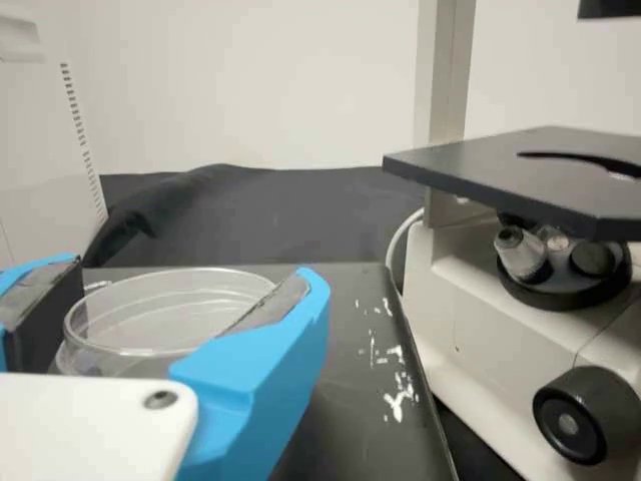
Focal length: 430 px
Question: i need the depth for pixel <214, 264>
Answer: Close to 58.6cm.

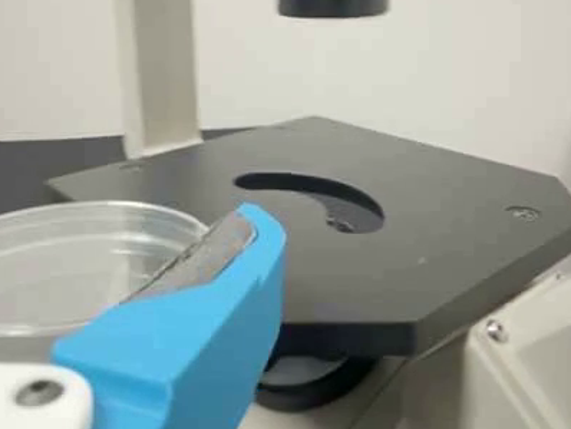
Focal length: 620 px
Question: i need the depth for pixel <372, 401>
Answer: Close to 26.6cm.

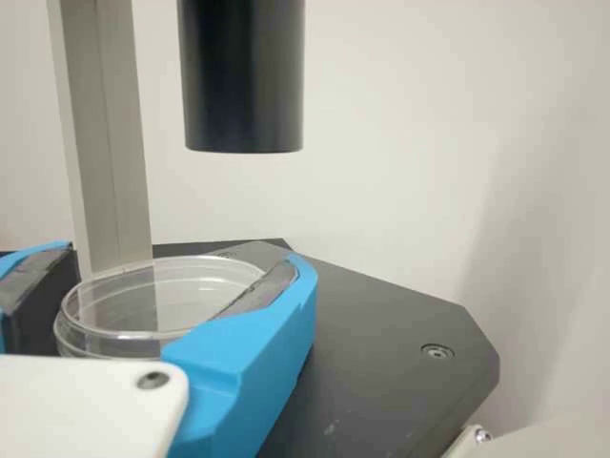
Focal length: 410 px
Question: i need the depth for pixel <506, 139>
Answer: Close to 52.0cm.

